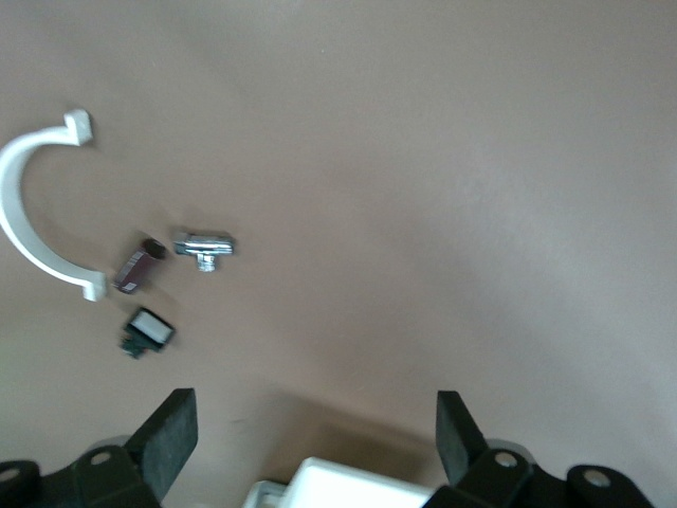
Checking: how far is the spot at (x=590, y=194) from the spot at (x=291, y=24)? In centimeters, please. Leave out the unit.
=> 33.6
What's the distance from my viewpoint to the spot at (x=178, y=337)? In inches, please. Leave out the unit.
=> 19.6
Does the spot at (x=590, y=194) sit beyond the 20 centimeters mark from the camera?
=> yes
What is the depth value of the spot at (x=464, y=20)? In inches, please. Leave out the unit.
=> 14.0
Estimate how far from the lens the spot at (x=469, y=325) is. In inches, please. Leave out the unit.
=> 19.2
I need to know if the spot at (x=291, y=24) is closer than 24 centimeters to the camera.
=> no
